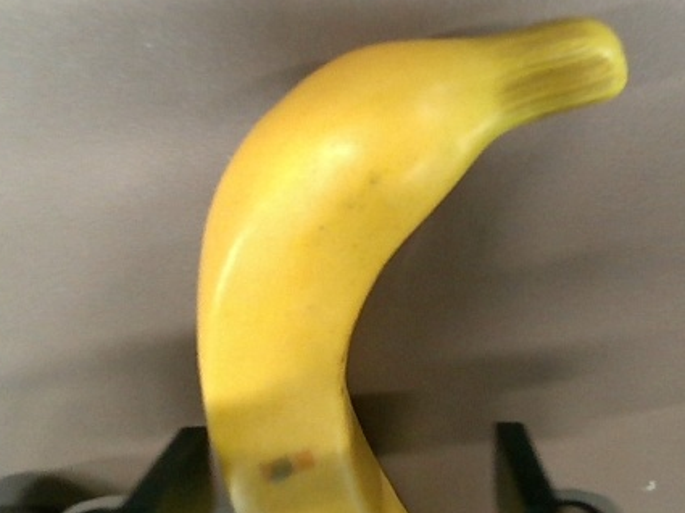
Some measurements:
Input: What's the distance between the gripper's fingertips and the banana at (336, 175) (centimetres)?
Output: 8.4
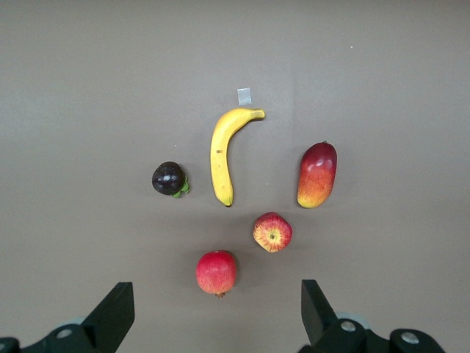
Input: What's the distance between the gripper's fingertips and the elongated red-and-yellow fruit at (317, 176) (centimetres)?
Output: 36.5
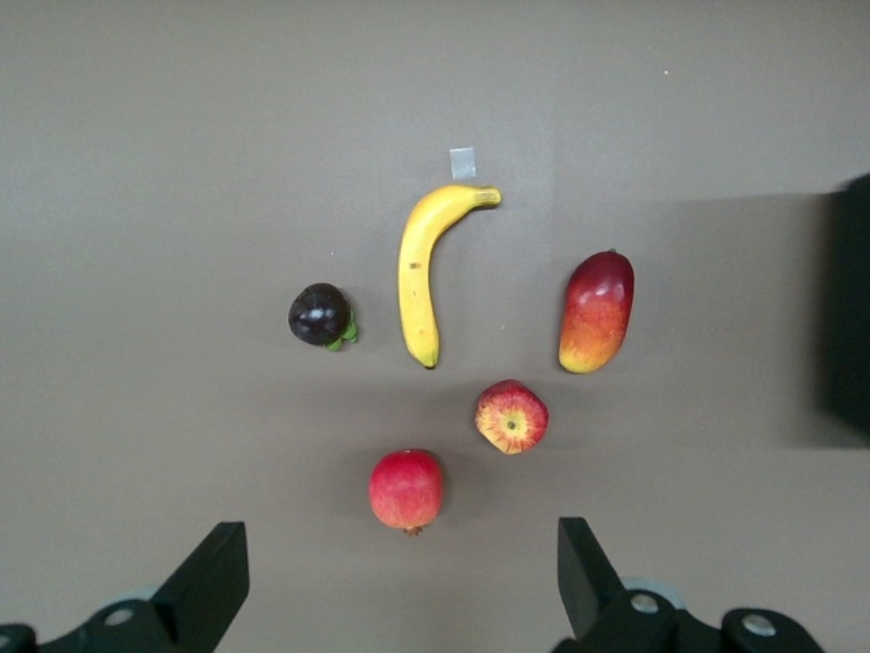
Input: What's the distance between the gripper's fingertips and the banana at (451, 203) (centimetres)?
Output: 39.3
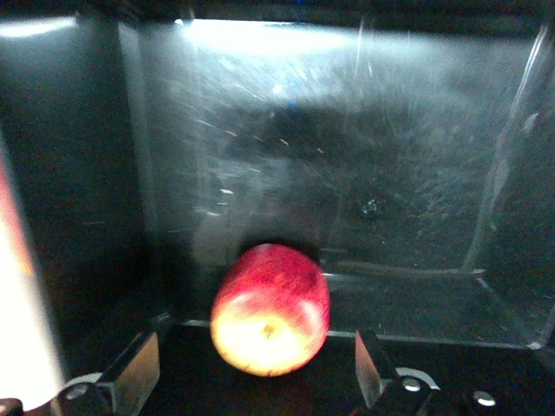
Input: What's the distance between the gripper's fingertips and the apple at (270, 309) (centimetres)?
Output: 3.6
